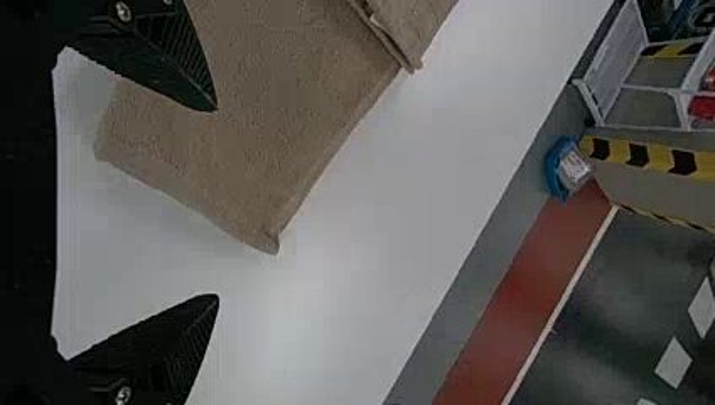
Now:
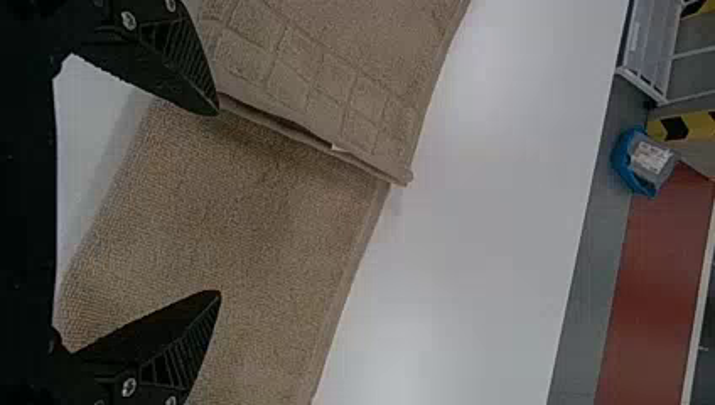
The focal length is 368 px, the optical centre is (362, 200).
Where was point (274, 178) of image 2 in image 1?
[318, 24]
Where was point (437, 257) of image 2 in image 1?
[411, 146]
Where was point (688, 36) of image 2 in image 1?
[640, 72]
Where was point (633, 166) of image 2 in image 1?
[559, 169]
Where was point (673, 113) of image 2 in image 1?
[604, 136]
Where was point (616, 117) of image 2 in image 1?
[561, 123]
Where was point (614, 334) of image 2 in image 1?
[495, 303]
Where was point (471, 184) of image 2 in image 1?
[453, 100]
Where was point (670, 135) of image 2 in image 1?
[594, 154]
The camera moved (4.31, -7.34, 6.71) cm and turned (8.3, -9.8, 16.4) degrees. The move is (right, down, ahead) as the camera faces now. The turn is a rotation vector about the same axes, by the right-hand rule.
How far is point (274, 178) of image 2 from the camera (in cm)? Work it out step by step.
In image 1: (318, 24)
Lens distortion: small
Corrected for the turn = (318, 24) rotated by (-8.3, 9.8, -16.4) degrees = (344, 97)
Parallax in y = 97 - 178 = -81 px
Pixels from centre = 97 - 200 = -103 px
Depth = (focal length * move down - pixels from centre * move ahead) / parallax = (368 * (-7.34) - (-103) * 6.71) / (-81) = (-2701.12 - (-691.13)) / (-81) = -2009.99 / (-81) = 24.8 cm
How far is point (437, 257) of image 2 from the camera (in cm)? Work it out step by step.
In image 1: (411, 146)
Lens distortion: small
Corrected for the turn = (411, 146) rotated by (-8.3, 9.8, -16.4) degrees = (465, 177)
Parallax in y = 177 - 257 = -80 px
Pixels from centre = 177 - 200 = -23 px
Depth = (focal length * move down - pixels from centre * move ahead) / parallax = (368 * (-7.34) - (-23) * 6.71) / (-80) = (-2701.12 - (-154.33)) / (-80) = -2546.79 / (-80) = 31.8 cm
